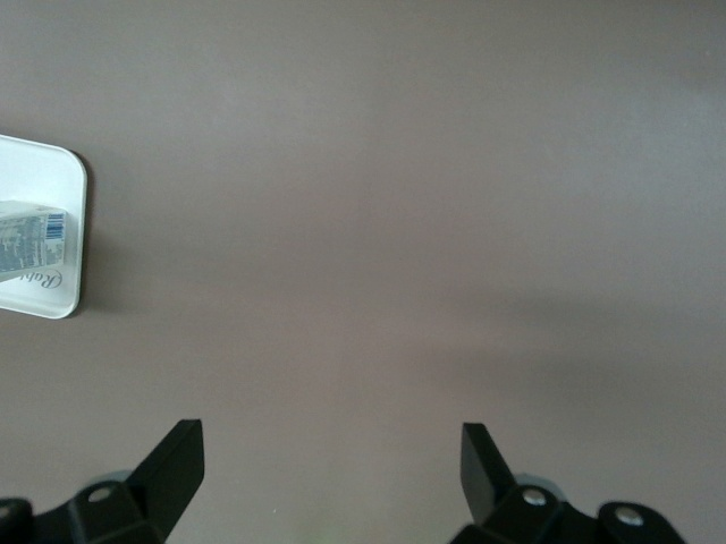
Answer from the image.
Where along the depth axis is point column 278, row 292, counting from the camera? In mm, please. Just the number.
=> 554
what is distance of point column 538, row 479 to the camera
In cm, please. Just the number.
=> 59
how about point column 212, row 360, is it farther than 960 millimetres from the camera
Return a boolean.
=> False
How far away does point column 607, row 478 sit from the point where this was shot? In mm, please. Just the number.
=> 581
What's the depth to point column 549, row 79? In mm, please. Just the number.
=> 484
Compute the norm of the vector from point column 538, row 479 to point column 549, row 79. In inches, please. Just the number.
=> 20
